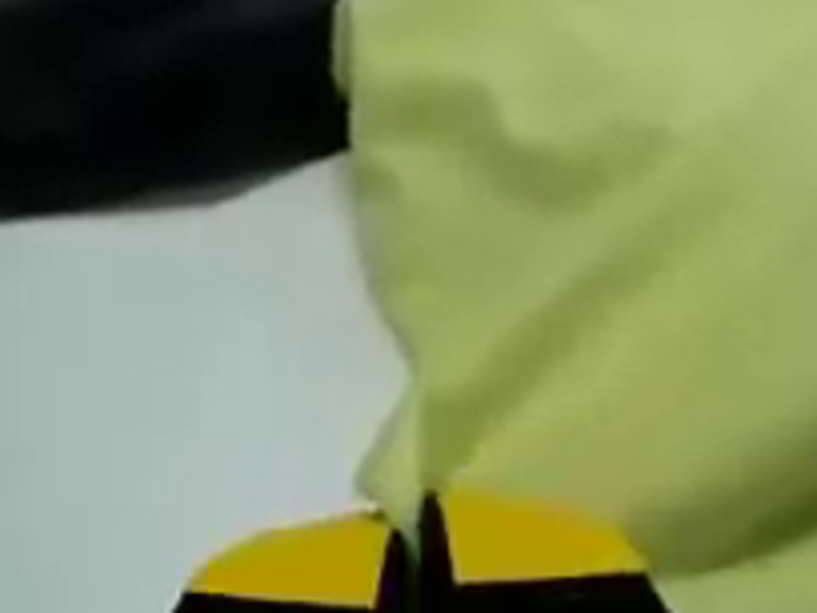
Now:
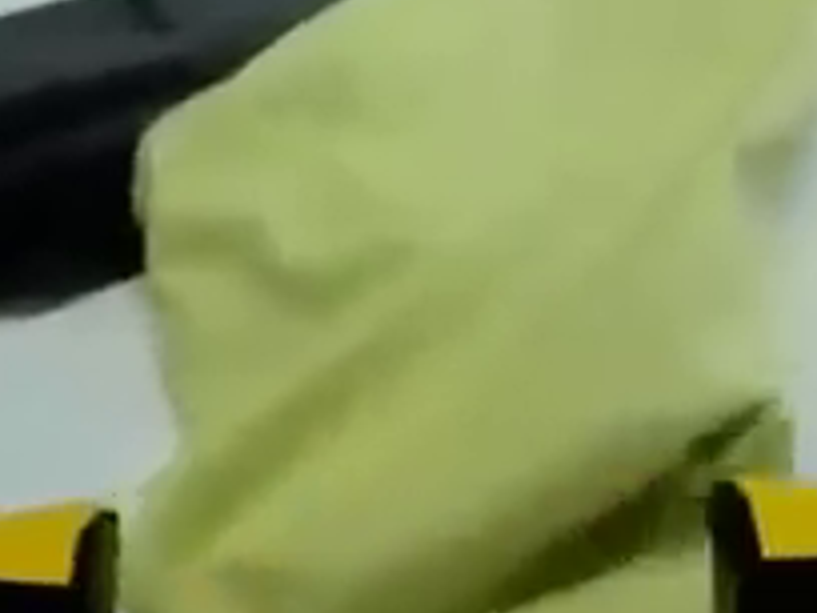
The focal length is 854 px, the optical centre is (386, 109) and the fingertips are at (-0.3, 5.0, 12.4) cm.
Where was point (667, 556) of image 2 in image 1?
out of view
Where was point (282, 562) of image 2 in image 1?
[550, 499]
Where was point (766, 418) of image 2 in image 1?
out of view
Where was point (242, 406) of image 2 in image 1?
[487, 313]
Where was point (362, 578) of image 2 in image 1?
[645, 513]
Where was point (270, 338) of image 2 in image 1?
[503, 229]
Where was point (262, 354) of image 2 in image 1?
[498, 248]
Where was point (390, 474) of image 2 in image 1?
[670, 388]
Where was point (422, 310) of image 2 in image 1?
[685, 203]
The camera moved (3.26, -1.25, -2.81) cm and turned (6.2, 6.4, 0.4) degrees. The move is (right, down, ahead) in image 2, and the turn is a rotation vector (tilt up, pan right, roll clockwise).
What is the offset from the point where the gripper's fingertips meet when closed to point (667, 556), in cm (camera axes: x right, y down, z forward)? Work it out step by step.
Match in image 1: out of view, so can't triangulate
Depth by eye ~ 15.4 cm
Right of the camera ~ 5.9 cm
Down from the camera ~ 9.3 cm
Offset = (right, down, depth) - fingertips = (5.9, 9.3, 15.4) - (-0.3, 5.0, 12.4) = (6.2, 4.3, 3.0) cm
Would closing now pinch that exact spot? no
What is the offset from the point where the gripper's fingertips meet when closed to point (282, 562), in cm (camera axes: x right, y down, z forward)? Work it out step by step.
Match in image 1: (550, 499)
Lens distortion: too large to triangulate
Depth by eye ~ 14.6 cm
Right of the camera ~ -2.0 cm
Down from the camera ~ 8.7 cm
Offset = (right, down, depth) - fingertips = (-2.0, 8.7, 14.6) - (-0.3, 5.0, 12.4) = (-1.7, 3.7, 2.2) cm
Would closing now pinch that exact spot? no
